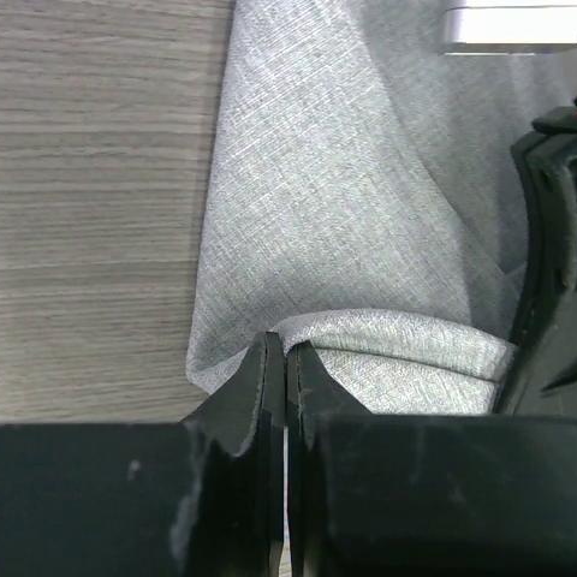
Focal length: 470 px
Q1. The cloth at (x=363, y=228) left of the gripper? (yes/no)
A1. No

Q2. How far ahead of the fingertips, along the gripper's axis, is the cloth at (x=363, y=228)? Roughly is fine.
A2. Around 2in forward.

